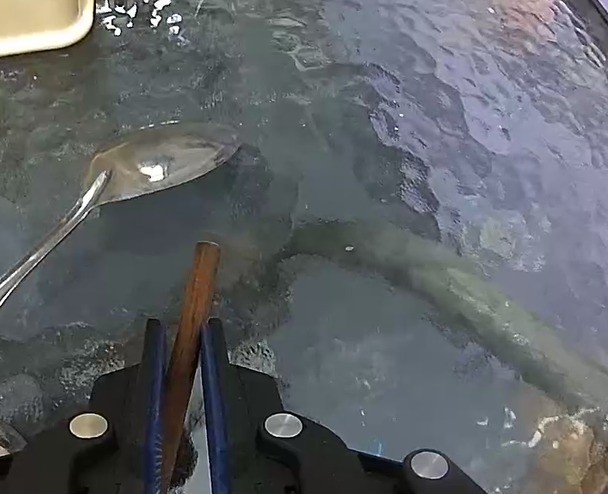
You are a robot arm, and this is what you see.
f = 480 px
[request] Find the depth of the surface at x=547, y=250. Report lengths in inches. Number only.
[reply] 6.8
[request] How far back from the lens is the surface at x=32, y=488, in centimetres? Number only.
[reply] 5.6
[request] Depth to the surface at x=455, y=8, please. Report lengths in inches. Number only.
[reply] 8.9
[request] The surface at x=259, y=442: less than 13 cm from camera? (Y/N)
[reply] Y
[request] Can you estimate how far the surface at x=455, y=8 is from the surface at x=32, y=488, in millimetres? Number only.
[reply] 264
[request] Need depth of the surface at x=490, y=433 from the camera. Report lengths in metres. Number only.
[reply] 0.140
